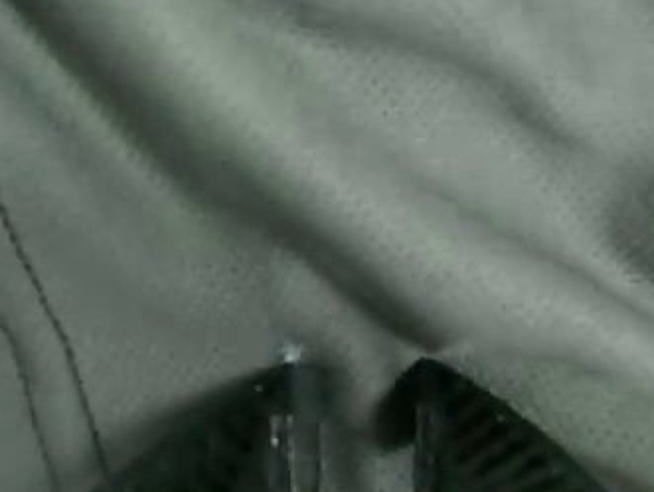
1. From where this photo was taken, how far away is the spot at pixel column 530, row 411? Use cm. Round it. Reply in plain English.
The spot at pixel column 530, row 411 appears at a camera distance of 13 cm.
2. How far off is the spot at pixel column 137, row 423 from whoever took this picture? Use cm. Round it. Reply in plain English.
In camera coordinates, the spot at pixel column 137, row 423 has a depth of 13 cm.
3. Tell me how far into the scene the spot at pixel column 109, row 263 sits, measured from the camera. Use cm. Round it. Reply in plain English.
The spot at pixel column 109, row 263 appears at a camera distance of 13 cm.
